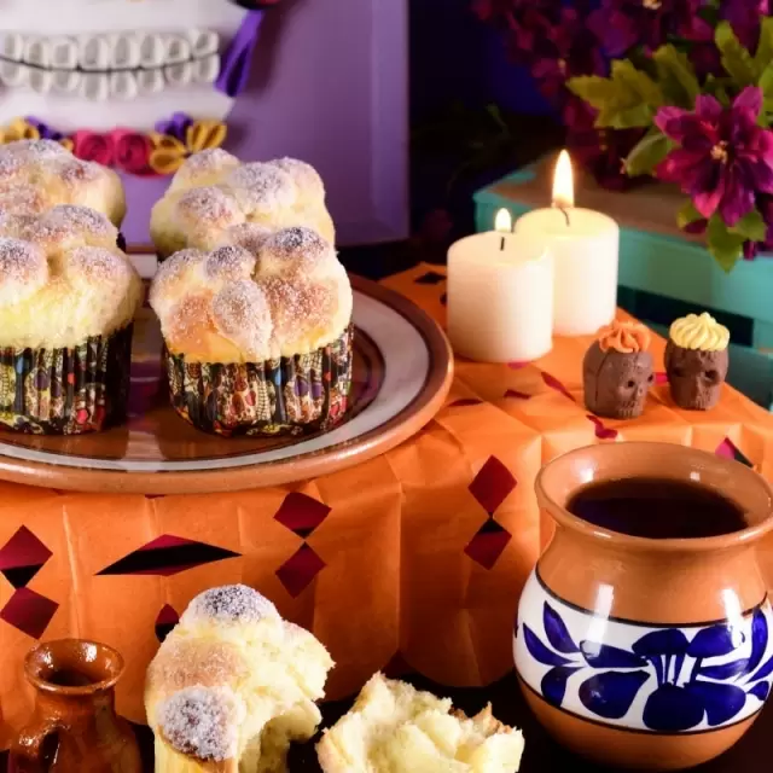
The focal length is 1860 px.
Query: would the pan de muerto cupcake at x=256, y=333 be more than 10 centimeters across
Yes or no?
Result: No
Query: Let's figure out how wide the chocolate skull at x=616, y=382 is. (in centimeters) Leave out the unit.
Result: 2.9
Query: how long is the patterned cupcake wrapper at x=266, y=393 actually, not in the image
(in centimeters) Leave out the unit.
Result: 6.9
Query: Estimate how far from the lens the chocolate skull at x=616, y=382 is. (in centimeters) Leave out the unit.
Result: 74.4
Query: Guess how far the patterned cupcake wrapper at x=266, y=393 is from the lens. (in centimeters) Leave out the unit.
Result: 71.2
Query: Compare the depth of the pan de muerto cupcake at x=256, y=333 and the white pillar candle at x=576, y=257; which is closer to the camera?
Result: pan de muerto cupcake
